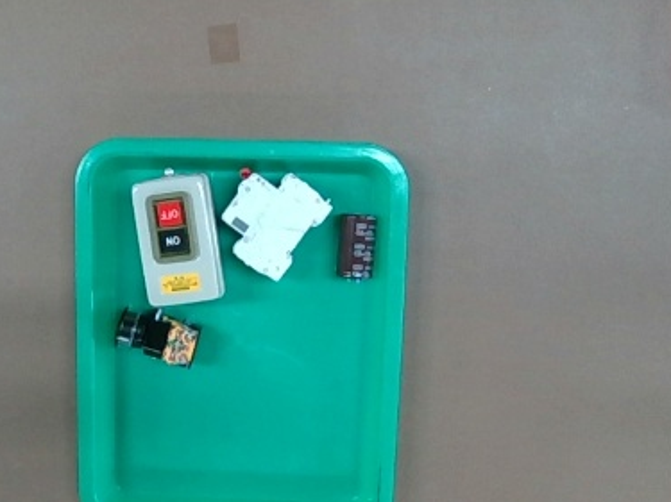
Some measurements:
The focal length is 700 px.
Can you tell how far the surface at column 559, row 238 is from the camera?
0.595 m
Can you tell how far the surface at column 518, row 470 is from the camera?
0.612 m
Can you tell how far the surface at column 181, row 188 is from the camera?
0.519 m
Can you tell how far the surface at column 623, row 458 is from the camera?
0.617 m
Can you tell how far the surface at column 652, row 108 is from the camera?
0.590 m
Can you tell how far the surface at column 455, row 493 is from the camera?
0.610 m
